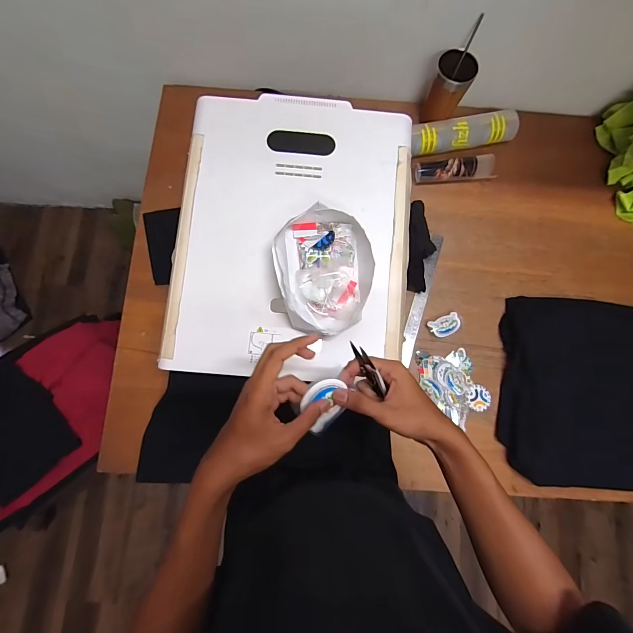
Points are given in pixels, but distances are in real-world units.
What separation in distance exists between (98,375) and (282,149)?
72.6 centimetres

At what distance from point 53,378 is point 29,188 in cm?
128.0

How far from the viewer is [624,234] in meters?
0.78

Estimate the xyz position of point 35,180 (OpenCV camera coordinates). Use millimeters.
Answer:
(-1338, -649, 1578)

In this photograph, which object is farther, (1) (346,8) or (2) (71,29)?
(2) (71,29)

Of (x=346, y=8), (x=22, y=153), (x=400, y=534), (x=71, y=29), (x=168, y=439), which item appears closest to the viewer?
(x=400, y=534)

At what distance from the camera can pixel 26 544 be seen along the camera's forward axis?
1342 millimetres

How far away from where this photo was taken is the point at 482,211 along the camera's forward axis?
775 mm

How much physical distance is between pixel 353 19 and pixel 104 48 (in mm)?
1444

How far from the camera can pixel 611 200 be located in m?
0.79

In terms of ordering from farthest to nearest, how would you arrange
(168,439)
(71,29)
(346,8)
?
(71,29) → (346,8) → (168,439)

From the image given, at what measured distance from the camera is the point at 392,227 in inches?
22.90

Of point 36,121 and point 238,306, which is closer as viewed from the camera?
point 238,306

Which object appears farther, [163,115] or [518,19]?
[163,115]

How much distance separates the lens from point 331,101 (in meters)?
0.62

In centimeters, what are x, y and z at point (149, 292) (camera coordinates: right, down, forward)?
(-36.0, -5.2, 71.4)

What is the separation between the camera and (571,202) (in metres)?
0.79

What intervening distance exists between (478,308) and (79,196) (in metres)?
1.90

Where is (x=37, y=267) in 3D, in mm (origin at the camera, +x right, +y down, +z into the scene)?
(-1302, -231, 1548)

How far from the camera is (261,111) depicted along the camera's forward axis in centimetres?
60.5

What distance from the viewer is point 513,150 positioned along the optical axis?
77.5 centimetres

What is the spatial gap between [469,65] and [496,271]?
0.43 meters

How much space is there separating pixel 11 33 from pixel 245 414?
6.249 feet
